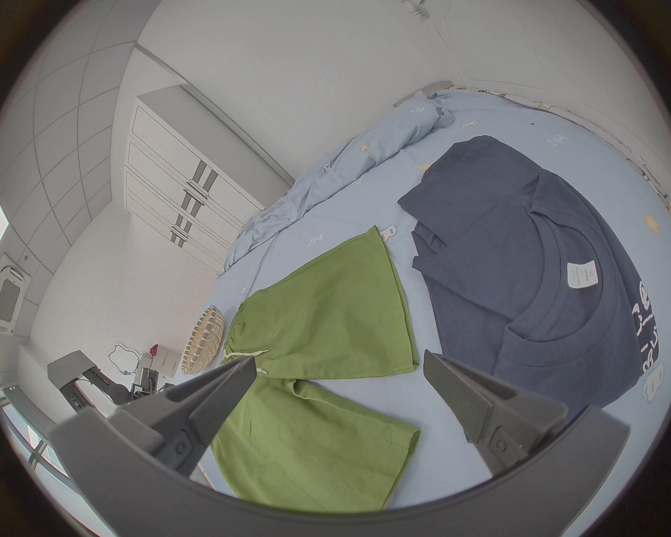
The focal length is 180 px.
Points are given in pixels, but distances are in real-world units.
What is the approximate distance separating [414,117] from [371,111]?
99.7cm

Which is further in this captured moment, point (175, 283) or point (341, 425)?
point (175, 283)

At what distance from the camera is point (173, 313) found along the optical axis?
2.387 metres

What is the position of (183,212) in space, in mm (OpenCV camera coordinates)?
(-1529, -570, 1464)

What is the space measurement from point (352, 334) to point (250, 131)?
188.7cm

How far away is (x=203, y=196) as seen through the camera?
4.285 feet

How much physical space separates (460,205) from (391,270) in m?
0.149

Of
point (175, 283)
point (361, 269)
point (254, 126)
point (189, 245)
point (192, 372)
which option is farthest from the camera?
point (175, 283)

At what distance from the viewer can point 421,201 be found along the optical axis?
299 mm

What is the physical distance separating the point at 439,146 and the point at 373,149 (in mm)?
217

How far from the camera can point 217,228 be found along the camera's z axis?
5.276ft

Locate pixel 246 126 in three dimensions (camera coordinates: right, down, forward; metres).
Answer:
(-0.793, -1.281, 1.268)

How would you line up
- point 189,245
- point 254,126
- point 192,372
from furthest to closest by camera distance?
point 189,245 → point 254,126 → point 192,372

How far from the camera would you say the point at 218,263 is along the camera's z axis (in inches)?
82.55

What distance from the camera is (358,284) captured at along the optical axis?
0.954 ft

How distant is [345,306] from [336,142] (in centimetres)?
156.4

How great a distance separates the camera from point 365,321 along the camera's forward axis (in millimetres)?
242

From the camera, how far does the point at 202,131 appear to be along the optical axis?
1.027 metres

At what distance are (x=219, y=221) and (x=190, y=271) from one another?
4.375 ft

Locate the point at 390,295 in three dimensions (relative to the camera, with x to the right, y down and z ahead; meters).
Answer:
(0.077, 0.037, 0.243)

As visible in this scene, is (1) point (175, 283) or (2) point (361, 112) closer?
(2) point (361, 112)

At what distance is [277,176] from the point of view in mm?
1615

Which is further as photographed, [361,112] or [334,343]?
[361,112]
